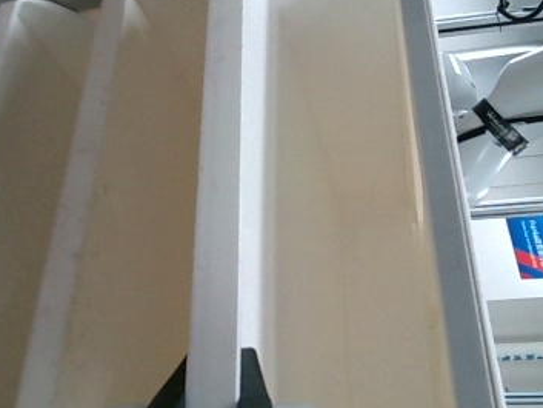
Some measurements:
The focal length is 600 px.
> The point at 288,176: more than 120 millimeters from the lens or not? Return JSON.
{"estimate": true}
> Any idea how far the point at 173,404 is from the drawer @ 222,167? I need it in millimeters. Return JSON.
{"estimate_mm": 59}
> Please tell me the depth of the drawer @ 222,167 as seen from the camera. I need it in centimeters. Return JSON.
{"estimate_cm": 15.8}
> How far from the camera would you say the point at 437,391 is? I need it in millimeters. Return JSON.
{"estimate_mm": 179}
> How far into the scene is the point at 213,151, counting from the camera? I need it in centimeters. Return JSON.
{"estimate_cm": 16.1}
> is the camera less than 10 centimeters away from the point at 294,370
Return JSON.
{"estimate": false}
